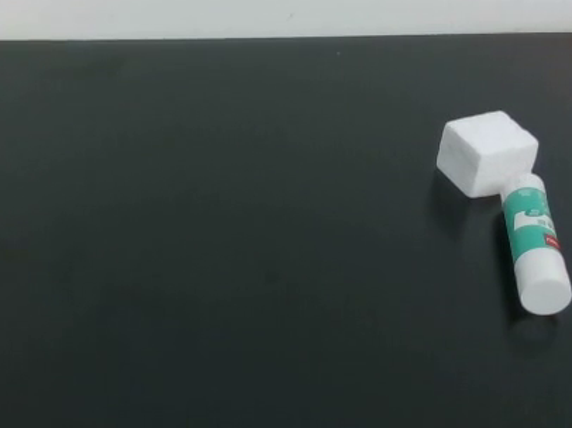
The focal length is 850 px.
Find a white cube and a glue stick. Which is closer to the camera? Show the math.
White cube: at (488, 151), depth ~ 43.0 cm
Glue stick: at (533, 245), depth ~ 38.3 cm
Compare the depths: 38.3 < 43.0
Answer: glue stick
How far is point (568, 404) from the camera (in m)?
0.330
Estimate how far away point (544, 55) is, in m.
0.582
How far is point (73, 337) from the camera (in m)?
0.352
